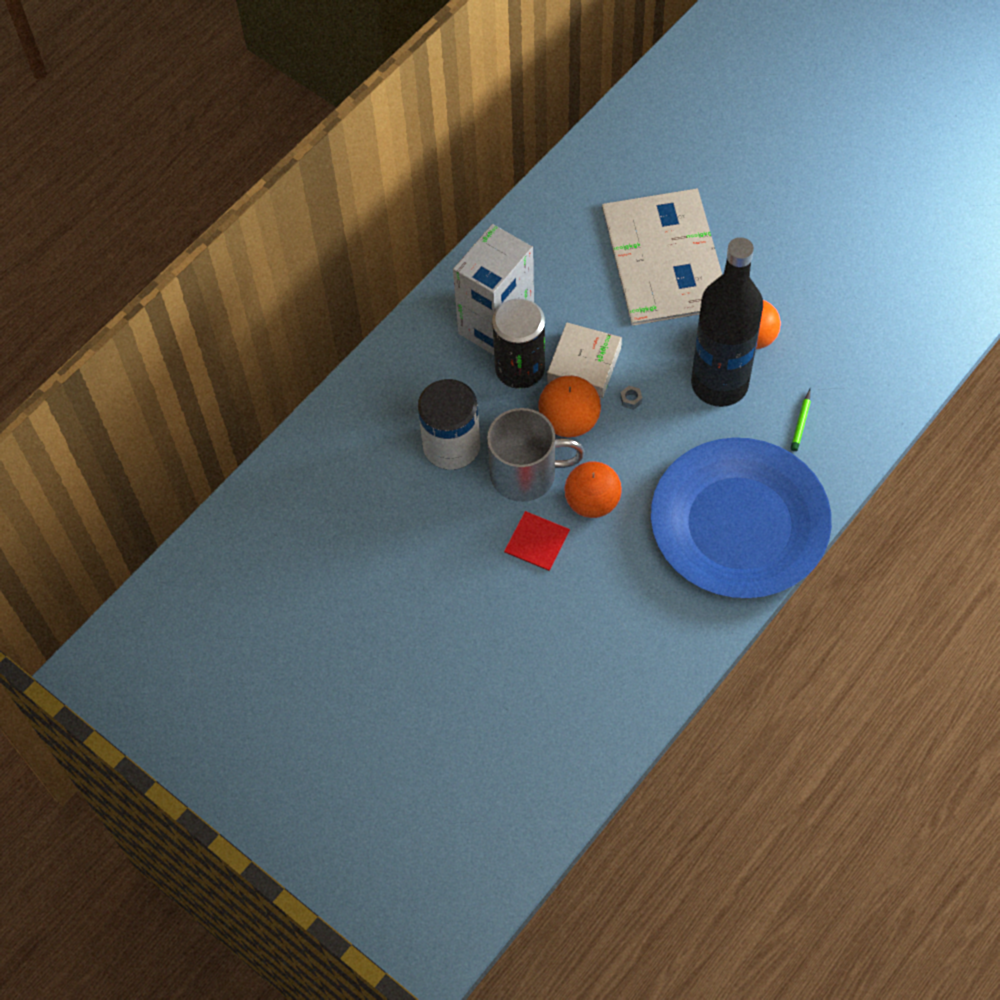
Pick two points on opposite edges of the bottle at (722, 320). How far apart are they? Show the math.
True size ≈ 7.3 cm
Edges: (699, 317), (759, 326)
Size in pixels = sqrt((759 - 699)^2 + (326 - 317)^2) = 61 px
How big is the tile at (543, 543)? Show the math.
True size ≈ 6.2 cm
Edges: (514, 531), (559, 550)
Size in pixels = sqrt((559 - 514)^2 + (550 - 531)^2) = 49 px
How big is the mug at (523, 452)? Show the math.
True size ≈ 10.6 cm
Edges: (493, 422), (552, 481)
Size in pixels = sqrt((552 - 493)^2 + (481 - 422)^2) = 83 px
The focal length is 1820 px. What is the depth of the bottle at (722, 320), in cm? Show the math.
Distance from the camera = focal length * true size / size in pixels = 1820 * 7.3 / 61 = 217.8 cm
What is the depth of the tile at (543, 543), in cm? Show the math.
Distance from the camera = focal length * true size / size in pixels = 1820 * 6.2 / 49 = 230.3 cm
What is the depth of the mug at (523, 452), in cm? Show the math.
Distance from the camera = focal length * true size / size in pixels = 1820 * 10.6 / 83 = 232.4 cm
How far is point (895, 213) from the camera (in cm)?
250.3
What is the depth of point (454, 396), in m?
2.26
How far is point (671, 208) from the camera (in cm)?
250.6
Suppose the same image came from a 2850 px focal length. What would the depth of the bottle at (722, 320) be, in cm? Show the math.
Distance from the camera = focal length * true size / size in pixels = 2850 * 7.3 / 61 = 341.1 cm
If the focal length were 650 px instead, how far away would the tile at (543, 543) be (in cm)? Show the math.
Distance from the camera = focal length * true size / size in pixels = 650 * 6.2 / 49 = 82.2 cm
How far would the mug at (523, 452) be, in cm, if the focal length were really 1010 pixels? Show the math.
Distance from the camera = focal length * true size / size in pixels = 1010 * 10.6 / 83 = 129.0 cm
